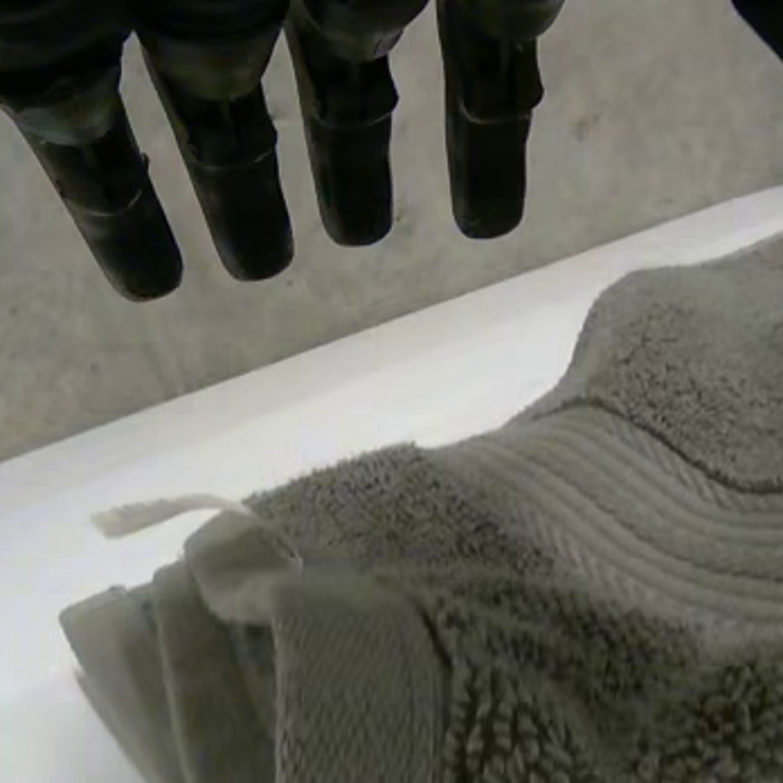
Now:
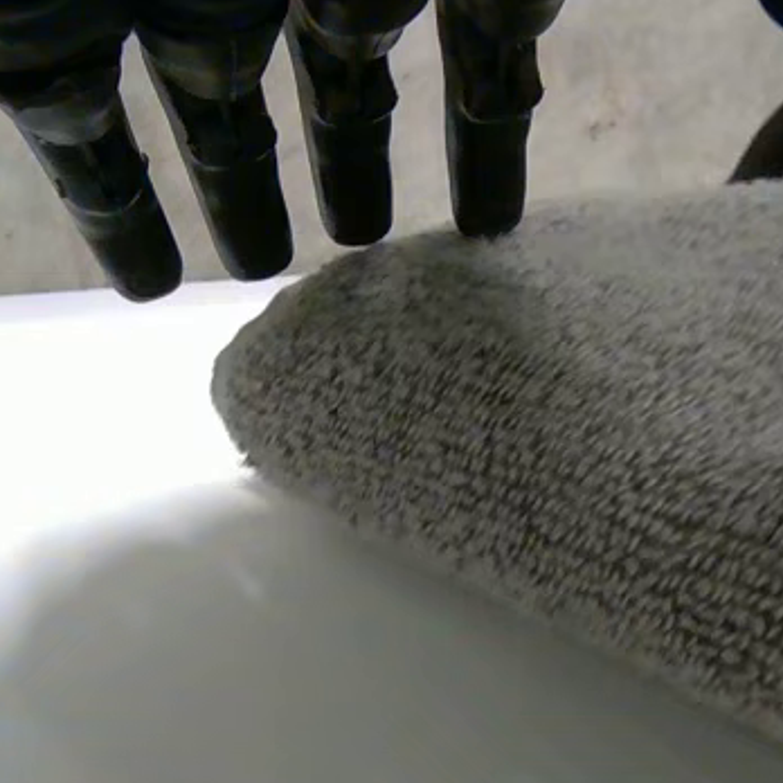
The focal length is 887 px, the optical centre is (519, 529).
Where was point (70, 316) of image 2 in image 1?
[176, 431]
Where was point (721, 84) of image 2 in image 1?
[685, 53]
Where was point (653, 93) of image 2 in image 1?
[626, 78]
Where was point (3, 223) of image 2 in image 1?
[83, 359]
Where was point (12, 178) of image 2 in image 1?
[82, 316]
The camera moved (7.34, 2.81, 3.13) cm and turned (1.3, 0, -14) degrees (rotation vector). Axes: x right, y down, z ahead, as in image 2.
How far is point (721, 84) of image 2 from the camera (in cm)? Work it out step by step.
Same point in image 1: (685, 53)
Lens distortion: small
Without the rotation = (685, 53) rotated by (-1.3, 0, 14) degrees = (790, 132)
Disparity in x = 790 - 721 = 69 px
Pixels from centre = 790 - 519 = 271 px
Depth = (focal length * move right - pixels from centre * move ahead) / disparity = (887 * 7.34 - 271 * 3.13) / 69 = (6510.58 - 848.23) / 69 = 5662.35 / 69 = 82.1 cm
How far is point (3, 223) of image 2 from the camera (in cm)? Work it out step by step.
Same point in image 1: (83, 359)
Lens distortion: small
Without the rotation = (83, 359) rotated by (-1.3, 0, 14) degrees = (137, 280)
Disparity in x = 137 - 3 = 134 px
Pixels from centre = 137 - 519 = -382 px
Depth = (focal length * move right - pixels from centre * move ahead) / disparity = (887 * 7.34 - (-382) * 3.13) / 134 = (6510.58 - (-1195.66)) / 134 = 7706.24 / 134 = 57.5 cm
